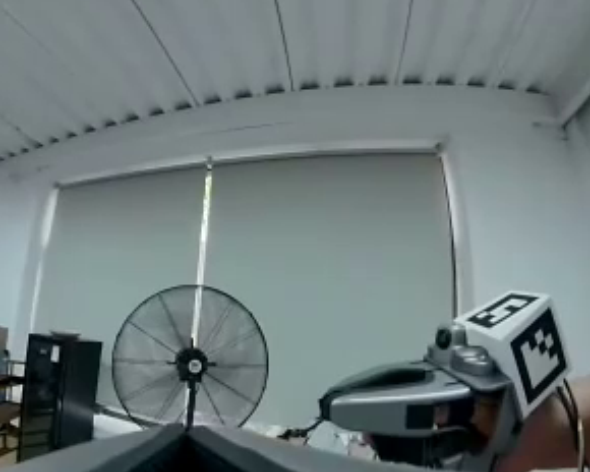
**What depth does the camera see the spot at pixel (x=322, y=247) at?
A. 3.99 metres B. 2.21 metres**
B

**At what distance from the camera does the spot at pixel (x=326, y=82) appear?
A. 2.18 metres B. 1.24 metres C. 3.81 metres D. 0.71 metres**
A

**What distance separates the spot at pixel (x=232, y=145) from the camera?
A. 2.32 metres B. 1.46 metres**
A

